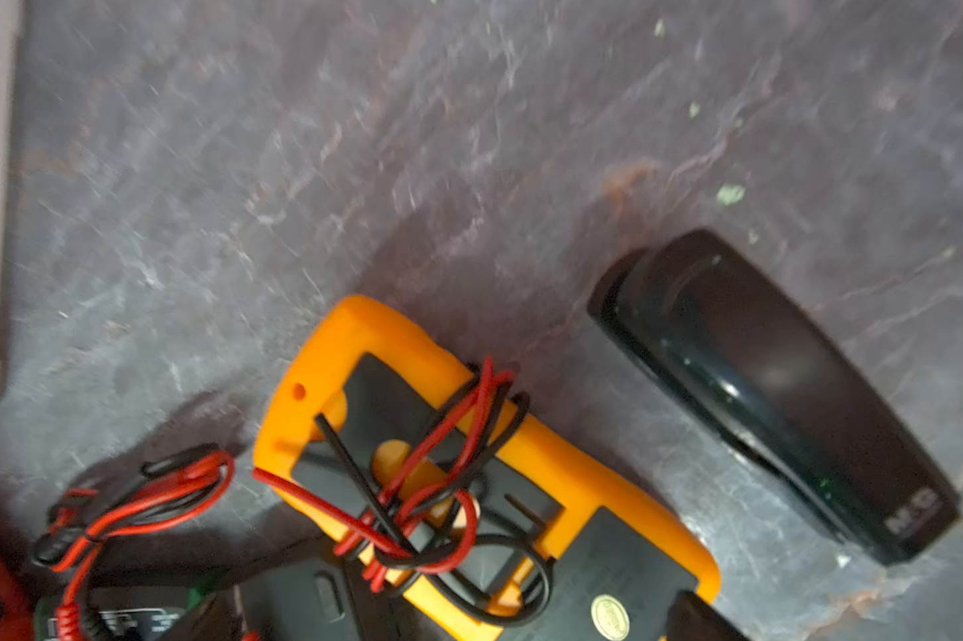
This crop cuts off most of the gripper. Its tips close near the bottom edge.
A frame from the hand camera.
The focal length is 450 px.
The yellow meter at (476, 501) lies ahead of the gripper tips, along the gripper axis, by 3.7 centimeters.
